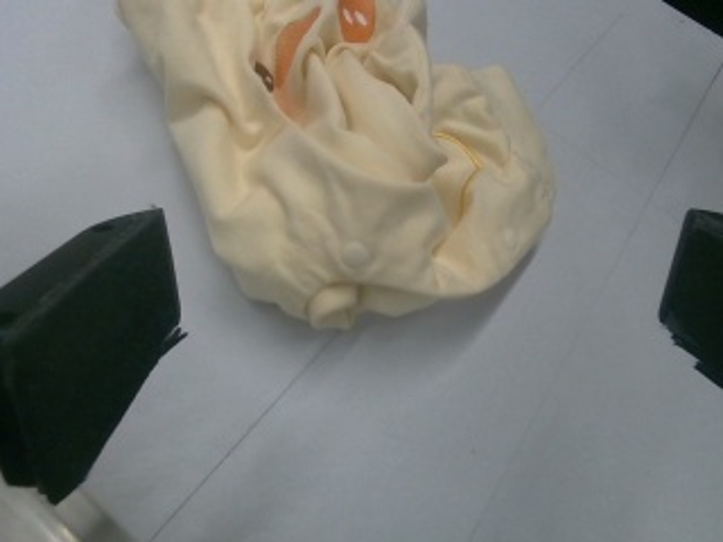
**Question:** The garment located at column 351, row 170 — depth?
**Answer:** About 17.6 cm

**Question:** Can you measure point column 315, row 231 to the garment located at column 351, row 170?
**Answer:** About 2.6 cm

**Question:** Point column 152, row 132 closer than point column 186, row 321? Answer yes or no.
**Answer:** No

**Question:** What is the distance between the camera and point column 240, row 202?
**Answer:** About 19.8 cm

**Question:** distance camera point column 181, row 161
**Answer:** About 24.4 cm

